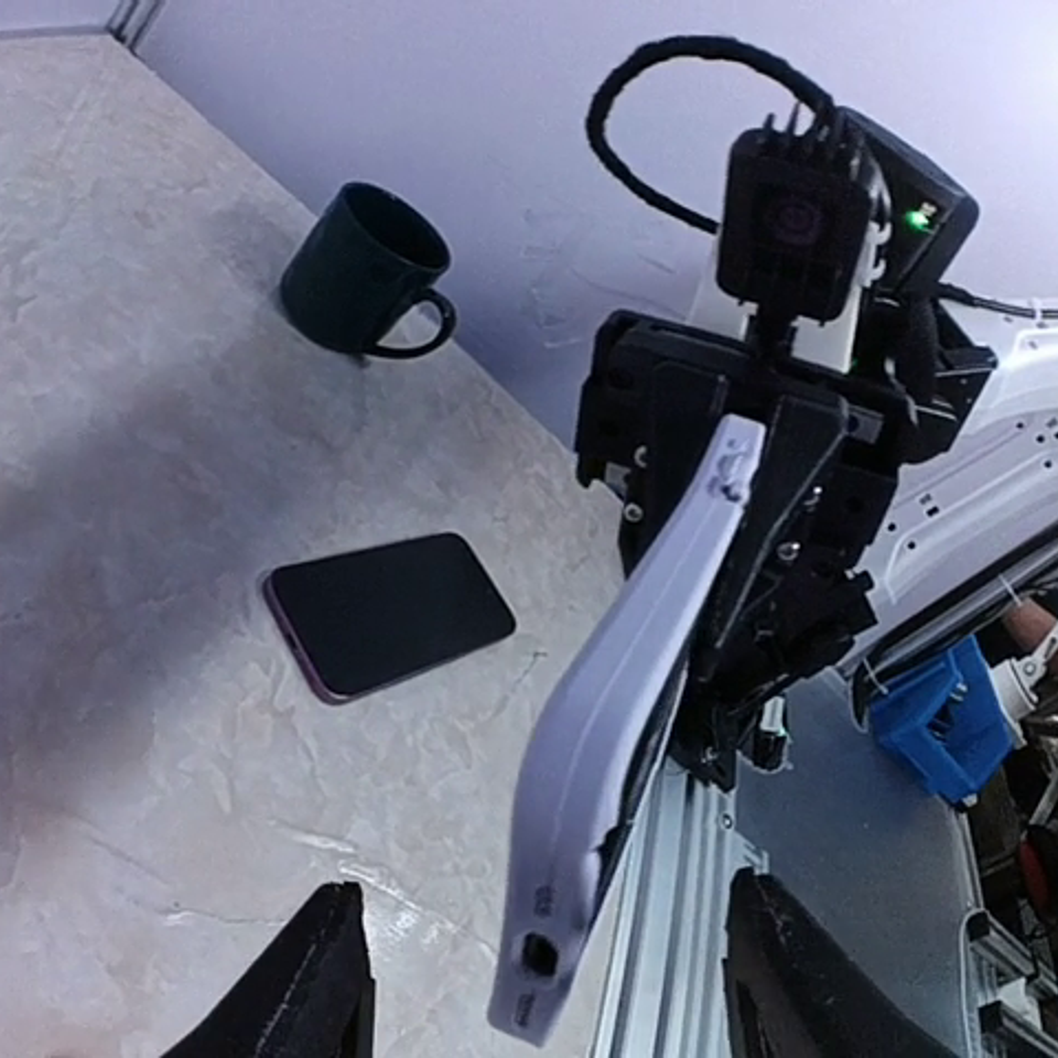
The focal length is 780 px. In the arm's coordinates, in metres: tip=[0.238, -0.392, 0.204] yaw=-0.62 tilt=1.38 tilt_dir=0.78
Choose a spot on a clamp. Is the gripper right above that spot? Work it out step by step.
Clamp: at (629, 684)
Going straight down, the gripper lands at: (547, 915)
Offset right in the picture ~ -0.008 m (measured in the arm's xy plane; from this camera angle, the point appears right of the landing spot)
Offset up in the picture ~ 0.020 m
Picture right, in the arm's axes = (cos(yaw), sin(yaw)) = (cos(-0.62), sin(-0.62)) = (0.814, -0.581)
Picture up, in the arm's axes = (-sin(yaw), cos(yaw)) = (0.581, 0.814)
Move = offset right * picture right + offset up * picture up = -0.008 * (0.814, -0.581) + 0.020 * (0.581, 0.814) = (0.005, 0.021) m
Target = tip + move = (0.238, -0.392) + (0.005, 0.021) = (0.243, -0.371) m
Distance to move = sqrt(0.005**2 + 0.021**2) = 0.022 m
Lined up (within 0.02 m)? 0.022 >= 0.02, so no
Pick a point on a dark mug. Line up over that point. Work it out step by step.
Dark mug: at (362, 270)
Going straight down, the gripper lands at: (547, 915)
Offset right in the picture ~ -0.030 m
Offset up in the picture ~ 0.412 m
Picture right, in the arm's axes = (cos(yaw), sin(yaw)) = (cos(-0.62), sin(-0.62)) = (0.814, -0.581)
Picture up, in the arm's axes = (-sin(yaw), cos(yaw)) = (0.581, 0.814)
Move = offset right * picture right + offset up * picture up = -0.030 * (0.814, -0.581) + 0.412 * (0.581, 0.814) = (0.215, 0.353) m
Target = tip + move = (0.238, -0.392) + (0.215, 0.353) = (0.453, -0.039) m
Distance to move = sqrt(0.215**2 + 0.353**2) = 0.413 m
Lined up before moving (within 0.02 m)? 0.413 >= 0.02, so no
